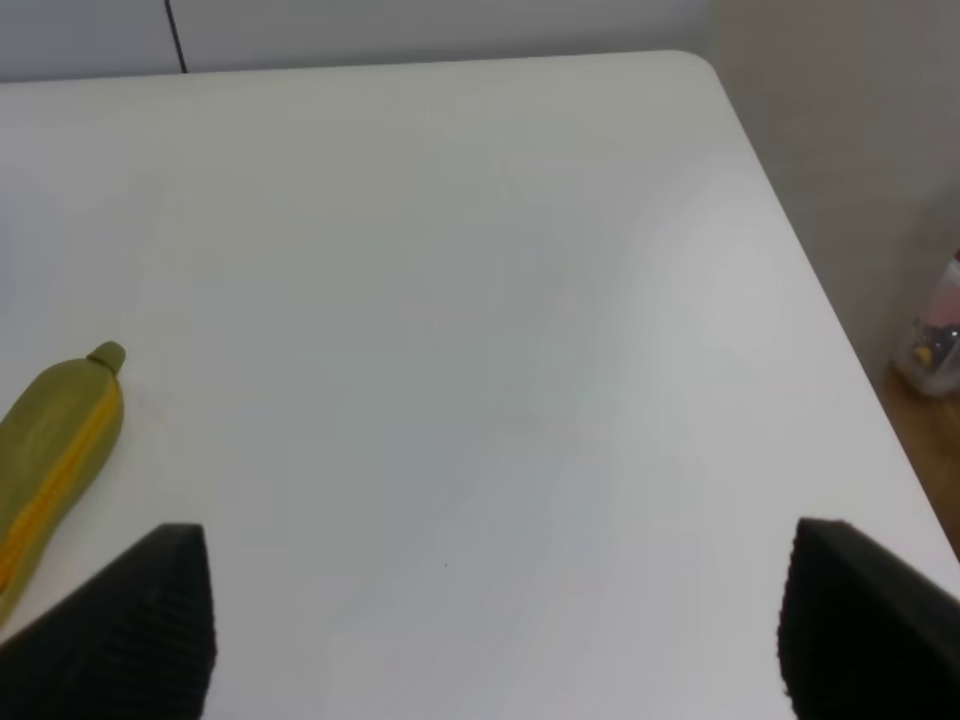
**Question:** The corn cob near (53,458): still ahead of the fingertips after they advance 22 centimeters in the direction they face?
**Answer:** Yes.

**Question:** How far do I need to slide sideways to line up with the corn cob near (53,458), in cm?
**Answer:** 19.1 to the left

